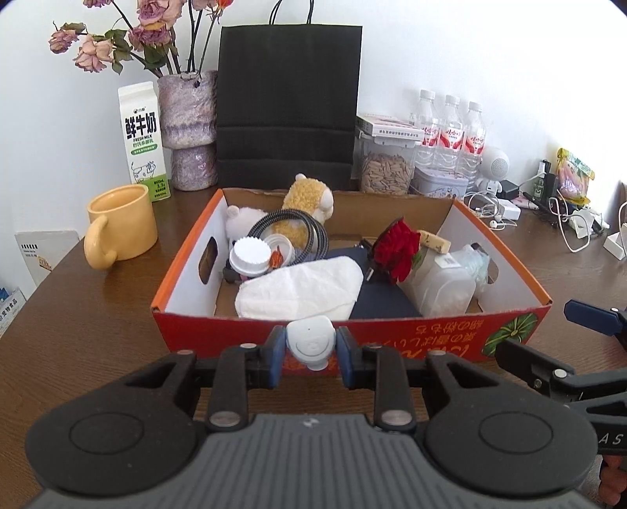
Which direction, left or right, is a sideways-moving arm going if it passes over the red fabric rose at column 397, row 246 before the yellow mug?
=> left
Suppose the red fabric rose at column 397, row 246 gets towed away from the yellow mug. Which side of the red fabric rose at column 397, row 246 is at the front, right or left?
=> right
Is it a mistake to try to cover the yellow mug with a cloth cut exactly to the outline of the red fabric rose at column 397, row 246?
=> yes
